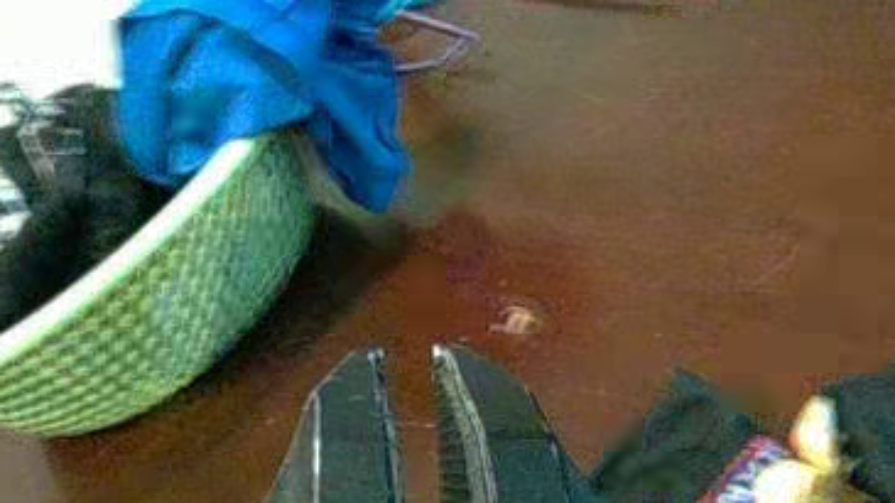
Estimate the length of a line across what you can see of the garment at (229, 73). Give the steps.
Actual size ≈ 13.2 cm
Endpoints: (123, 80), (393, 64)
Size in the image = √((393 − 123)² + (80 − 64)²) = 270 px
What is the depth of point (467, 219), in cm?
45.6
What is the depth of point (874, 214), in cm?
31.0
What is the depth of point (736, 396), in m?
0.289
